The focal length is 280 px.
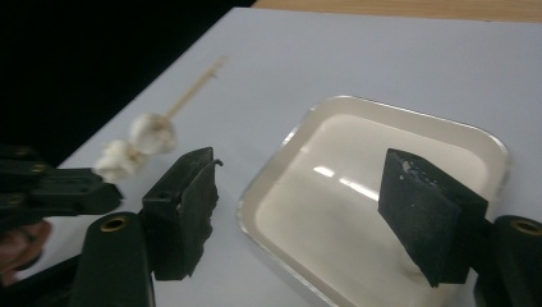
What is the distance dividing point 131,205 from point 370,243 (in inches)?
9.78

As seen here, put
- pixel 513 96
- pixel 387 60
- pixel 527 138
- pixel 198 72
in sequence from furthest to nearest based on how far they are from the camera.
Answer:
pixel 198 72 > pixel 387 60 > pixel 513 96 > pixel 527 138

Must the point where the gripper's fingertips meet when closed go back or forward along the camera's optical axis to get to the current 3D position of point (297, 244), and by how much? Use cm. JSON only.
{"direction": "forward", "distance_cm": 9.3}

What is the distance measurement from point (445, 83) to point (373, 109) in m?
0.068

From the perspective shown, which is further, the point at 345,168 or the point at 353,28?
the point at 353,28

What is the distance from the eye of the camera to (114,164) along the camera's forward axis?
137 millimetres

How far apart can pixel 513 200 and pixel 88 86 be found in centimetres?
90.7

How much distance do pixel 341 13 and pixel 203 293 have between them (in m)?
0.389

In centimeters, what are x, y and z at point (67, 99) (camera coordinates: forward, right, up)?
(74.8, -55.1, 15.0)

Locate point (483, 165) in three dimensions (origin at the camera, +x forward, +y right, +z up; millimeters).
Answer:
(184, 143, -8)

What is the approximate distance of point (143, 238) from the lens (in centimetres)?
6.2

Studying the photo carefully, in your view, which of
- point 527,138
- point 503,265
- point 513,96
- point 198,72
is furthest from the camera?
point 198,72

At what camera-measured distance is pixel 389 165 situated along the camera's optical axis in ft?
0.331

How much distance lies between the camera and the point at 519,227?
6.5cm

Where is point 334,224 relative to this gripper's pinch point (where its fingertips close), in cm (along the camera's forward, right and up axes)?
(9.1, 3.8, -4.3)

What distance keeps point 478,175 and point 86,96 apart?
896mm

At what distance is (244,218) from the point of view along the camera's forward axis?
0.724 ft

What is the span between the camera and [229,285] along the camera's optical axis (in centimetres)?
20.9

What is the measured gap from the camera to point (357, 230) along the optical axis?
0.195 m

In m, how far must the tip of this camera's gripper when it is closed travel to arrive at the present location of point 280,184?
0.131

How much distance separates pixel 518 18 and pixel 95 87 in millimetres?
890

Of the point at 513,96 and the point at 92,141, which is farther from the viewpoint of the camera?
the point at 92,141

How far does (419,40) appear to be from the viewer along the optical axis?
0.279 m

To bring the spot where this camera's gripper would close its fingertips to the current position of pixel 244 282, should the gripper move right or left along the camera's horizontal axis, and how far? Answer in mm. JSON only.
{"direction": "left", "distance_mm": 28}

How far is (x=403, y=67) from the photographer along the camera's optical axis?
10.51 inches

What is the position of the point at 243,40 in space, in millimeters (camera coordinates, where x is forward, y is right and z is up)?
(421, -40, 173)

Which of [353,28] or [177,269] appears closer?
[177,269]
